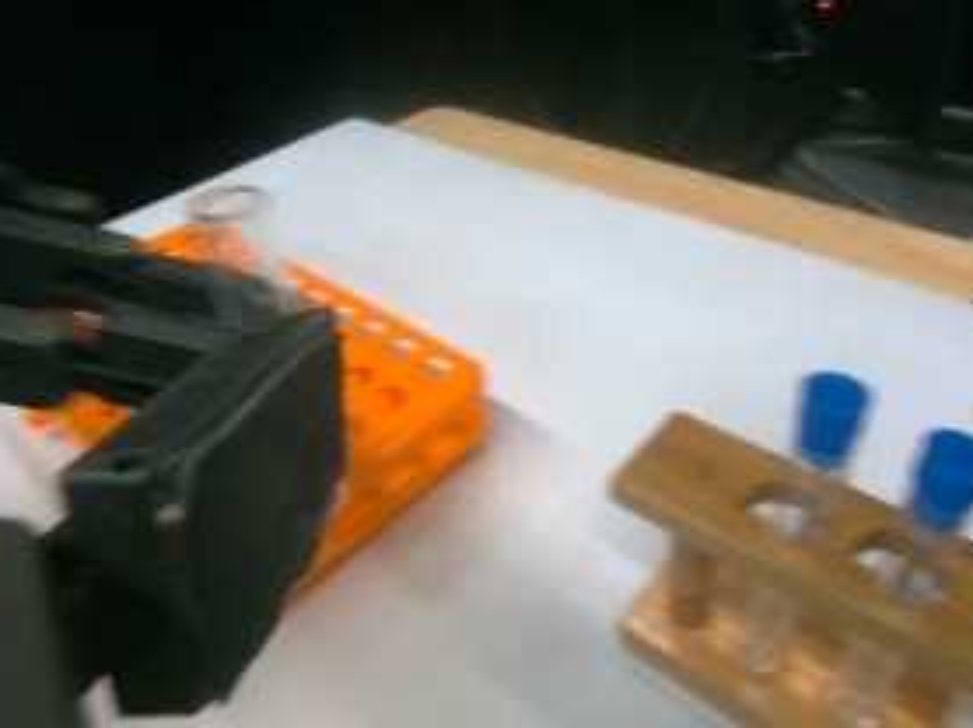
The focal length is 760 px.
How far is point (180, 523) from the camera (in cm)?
6.0
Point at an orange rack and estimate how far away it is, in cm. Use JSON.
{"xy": [414, 383], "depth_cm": 31.3}
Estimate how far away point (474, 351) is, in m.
0.403
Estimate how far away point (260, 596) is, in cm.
7.3
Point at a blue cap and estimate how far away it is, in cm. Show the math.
Position in the image: (953, 460)
Edges: (938, 531), (962, 436)
Size in pixels = sqrt((962 - 938)^2 + (531 - 436)^2) = 98 px
Actual size ≈ 2.2 cm
Distance = focal length * actual size / size in pixels = 760 * 2.2 / 98 = 17.1 cm
